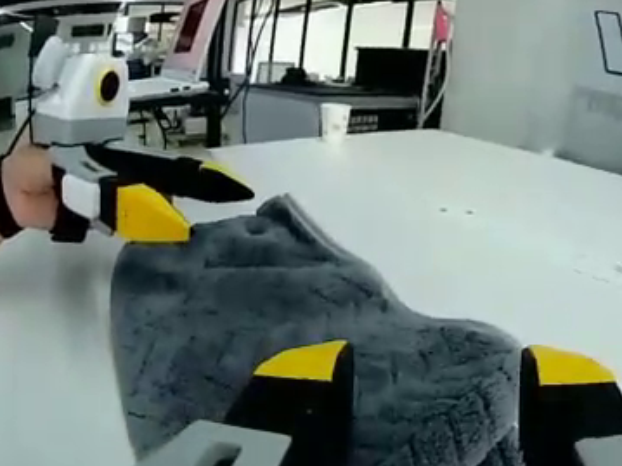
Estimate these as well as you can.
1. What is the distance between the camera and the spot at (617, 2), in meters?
Approx. 1.385 m
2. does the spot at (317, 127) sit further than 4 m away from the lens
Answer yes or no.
No
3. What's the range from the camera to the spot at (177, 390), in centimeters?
Approx. 12.8 cm
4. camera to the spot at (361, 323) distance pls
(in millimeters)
Approx. 186 mm
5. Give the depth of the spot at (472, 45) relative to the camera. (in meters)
Approx. 2.184 m
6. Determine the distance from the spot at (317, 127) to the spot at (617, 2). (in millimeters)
Approx. 2218 mm
